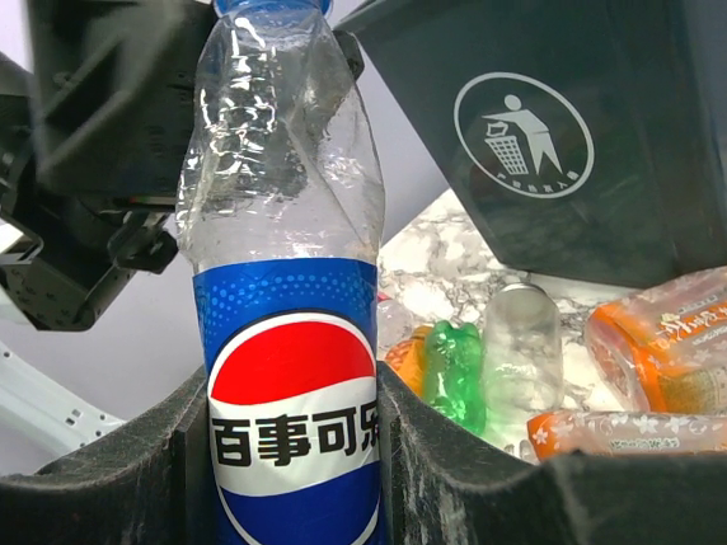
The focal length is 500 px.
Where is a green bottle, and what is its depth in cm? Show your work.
Position in the image: (451, 348)
Edge pixels: (425, 380), (480, 376)
Size in pixels = √((480 - 425)² + (380 - 376)²) = 55 px
True size ≈ 5.1 cm
Distance from the camera = focal length × true size / size in pixels = 500 × 5.1 / 55 = 46.4 cm
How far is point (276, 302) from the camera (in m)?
0.107
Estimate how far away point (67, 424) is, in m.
0.499
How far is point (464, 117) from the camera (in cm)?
45.4
